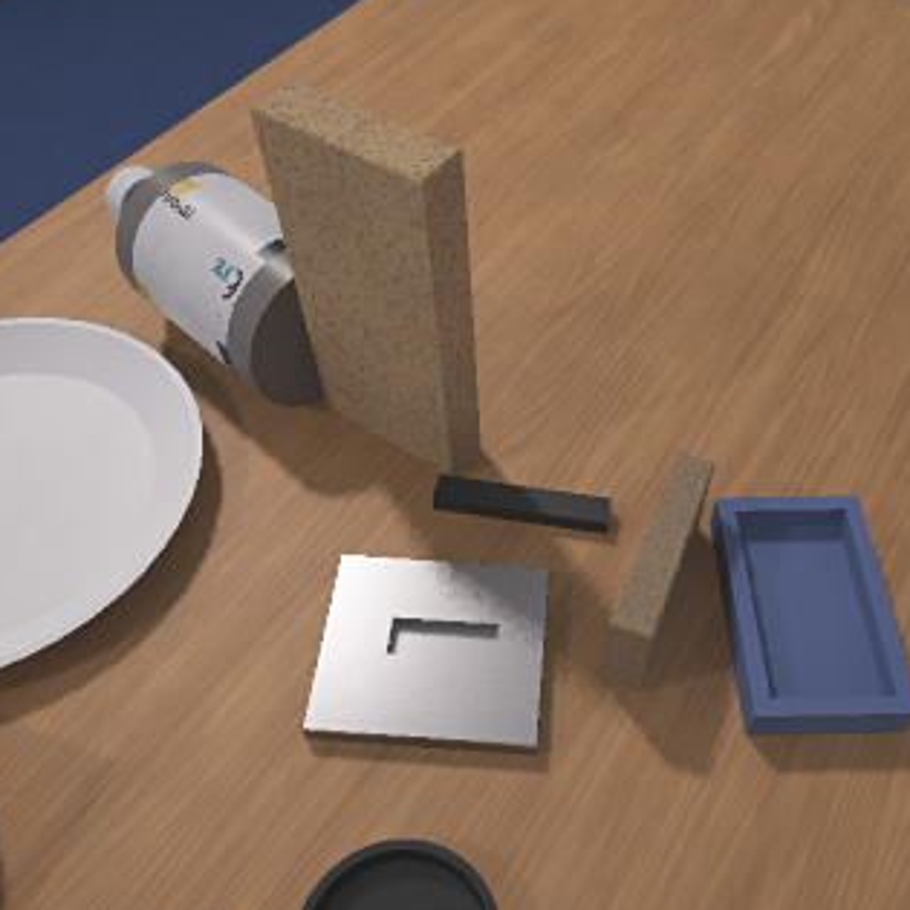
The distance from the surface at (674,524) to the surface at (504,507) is 7.7 centimetres.
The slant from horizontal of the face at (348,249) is 90°.
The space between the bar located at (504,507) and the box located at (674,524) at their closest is 1.8 centimetres.
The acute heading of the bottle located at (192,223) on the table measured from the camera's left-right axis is 46°.
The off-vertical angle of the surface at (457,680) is 90°.
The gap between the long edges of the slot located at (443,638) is 1.5 centimetres.
